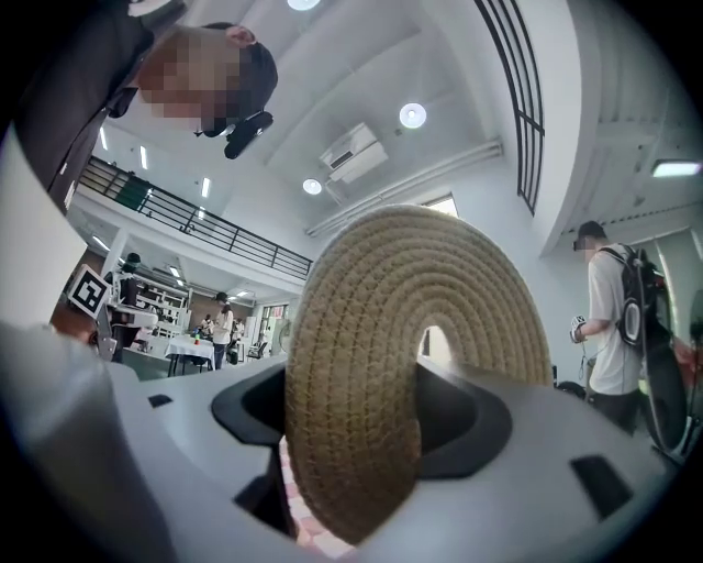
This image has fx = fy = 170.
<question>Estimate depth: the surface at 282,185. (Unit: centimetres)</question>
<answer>516.7 cm.</answer>
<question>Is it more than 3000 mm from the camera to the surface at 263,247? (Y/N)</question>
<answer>Y.</answer>
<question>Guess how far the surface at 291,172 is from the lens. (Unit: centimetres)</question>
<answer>460.9 cm.</answer>
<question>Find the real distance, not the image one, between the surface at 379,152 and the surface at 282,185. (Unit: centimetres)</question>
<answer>370.6 cm.</answer>
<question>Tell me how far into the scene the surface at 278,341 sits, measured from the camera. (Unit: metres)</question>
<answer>5.044 m.</answer>
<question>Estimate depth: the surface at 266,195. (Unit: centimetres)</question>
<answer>477.9 cm.</answer>
